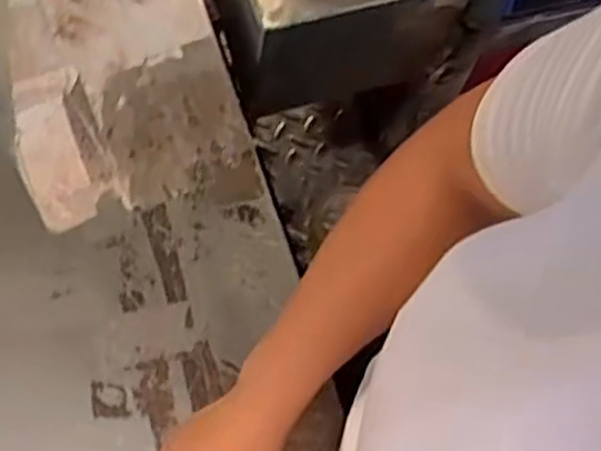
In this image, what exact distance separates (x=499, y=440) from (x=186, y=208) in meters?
0.438

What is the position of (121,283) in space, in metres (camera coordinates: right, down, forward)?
(-0.153, 0.050, 0.645)

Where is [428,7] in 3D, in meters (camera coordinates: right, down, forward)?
(0.109, -0.198, 0.753)

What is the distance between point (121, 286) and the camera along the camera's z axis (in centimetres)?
64.4

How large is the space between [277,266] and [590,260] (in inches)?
16.42

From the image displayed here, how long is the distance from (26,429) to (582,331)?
454 millimetres

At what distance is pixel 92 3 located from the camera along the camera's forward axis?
2.475 ft

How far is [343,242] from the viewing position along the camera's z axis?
1.577 ft

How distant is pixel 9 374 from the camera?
592mm

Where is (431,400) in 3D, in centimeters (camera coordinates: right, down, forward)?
(4.8, 6.8, 31.6)

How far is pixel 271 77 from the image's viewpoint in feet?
2.446

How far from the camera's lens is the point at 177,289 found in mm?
651

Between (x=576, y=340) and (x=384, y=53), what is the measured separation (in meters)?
0.564

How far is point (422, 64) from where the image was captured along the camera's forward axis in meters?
0.848

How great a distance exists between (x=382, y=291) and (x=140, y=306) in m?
0.250

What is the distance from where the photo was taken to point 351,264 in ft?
1.563

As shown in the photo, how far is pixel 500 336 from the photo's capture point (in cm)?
29.7
